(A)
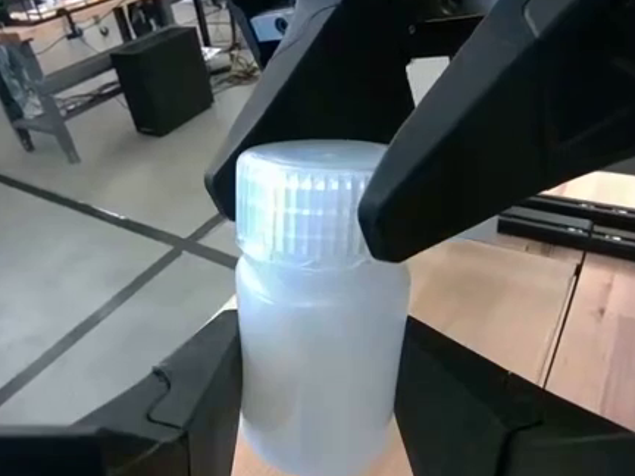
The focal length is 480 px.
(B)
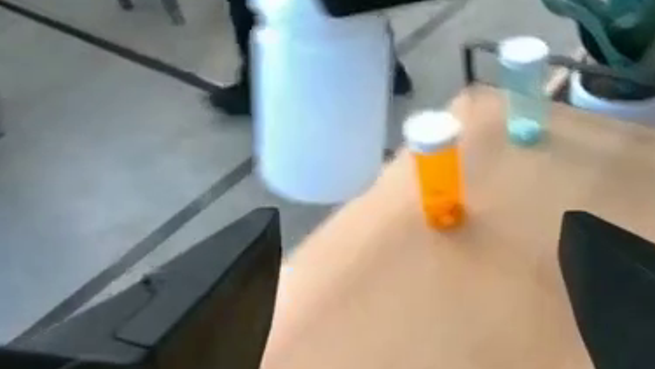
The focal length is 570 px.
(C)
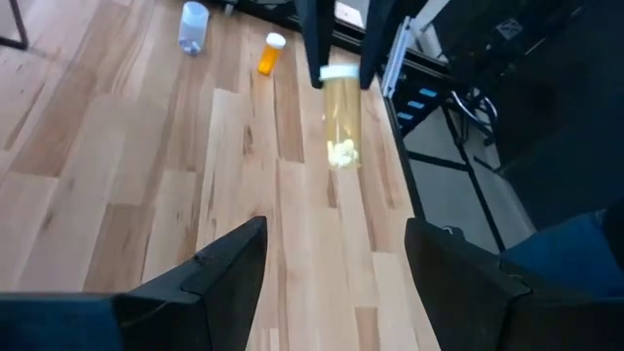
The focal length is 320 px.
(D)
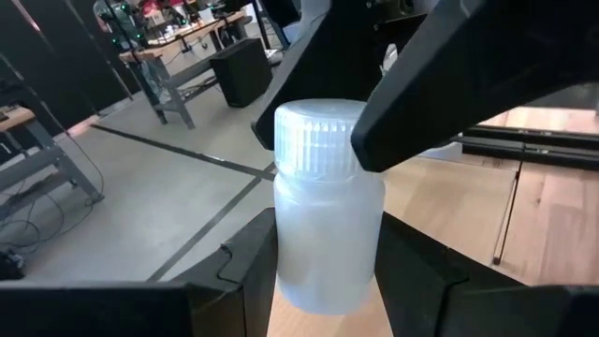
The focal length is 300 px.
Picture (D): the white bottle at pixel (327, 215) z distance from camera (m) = 0.08
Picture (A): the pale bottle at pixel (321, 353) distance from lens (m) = 0.09
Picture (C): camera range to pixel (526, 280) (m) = 0.06
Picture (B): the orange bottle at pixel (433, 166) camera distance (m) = 0.29
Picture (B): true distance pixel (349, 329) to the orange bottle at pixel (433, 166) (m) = 0.09
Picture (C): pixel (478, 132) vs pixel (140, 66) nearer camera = pixel (140, 66)
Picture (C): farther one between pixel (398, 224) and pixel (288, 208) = pixel (398, 224)
